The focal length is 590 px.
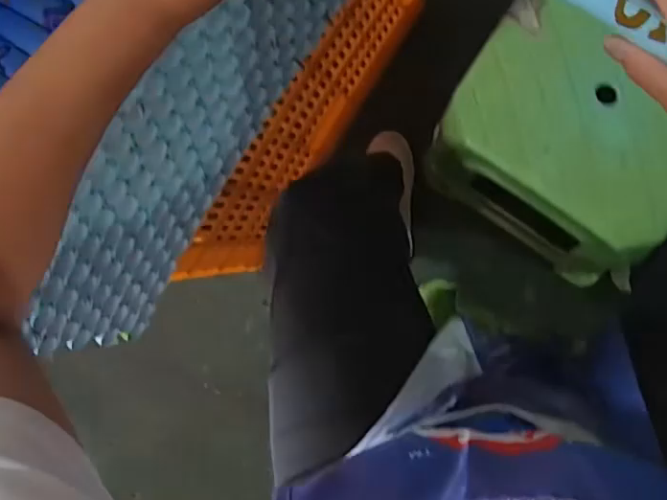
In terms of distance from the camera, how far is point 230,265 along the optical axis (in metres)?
1.068

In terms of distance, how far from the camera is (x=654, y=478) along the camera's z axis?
0.270 metres

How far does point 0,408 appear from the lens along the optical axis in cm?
22.5

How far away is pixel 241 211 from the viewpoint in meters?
0.955

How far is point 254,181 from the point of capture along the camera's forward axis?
926mm

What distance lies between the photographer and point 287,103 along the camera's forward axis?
2.835 ft

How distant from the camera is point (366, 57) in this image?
41.17 inches

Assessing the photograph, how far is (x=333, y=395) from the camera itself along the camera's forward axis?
1.725 feet

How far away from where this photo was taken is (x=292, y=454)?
0.548m

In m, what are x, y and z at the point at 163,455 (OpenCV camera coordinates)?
(-0.414, 0.484, 1.317)
